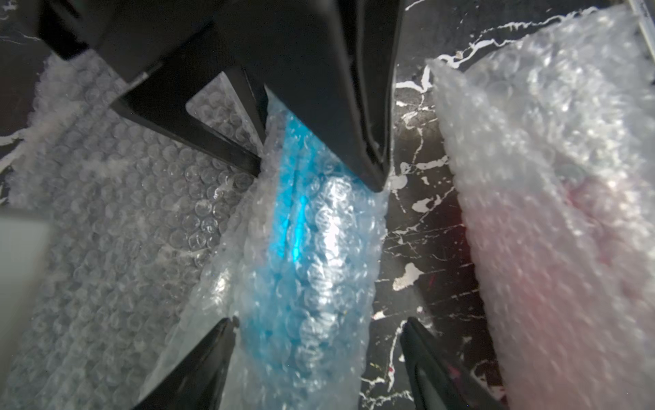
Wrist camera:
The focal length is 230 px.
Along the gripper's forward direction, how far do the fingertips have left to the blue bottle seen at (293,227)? Approximately 0.7in.
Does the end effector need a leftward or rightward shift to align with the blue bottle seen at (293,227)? Left.
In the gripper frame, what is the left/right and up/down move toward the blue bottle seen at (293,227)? 0.4in to the left; 1.4in up.
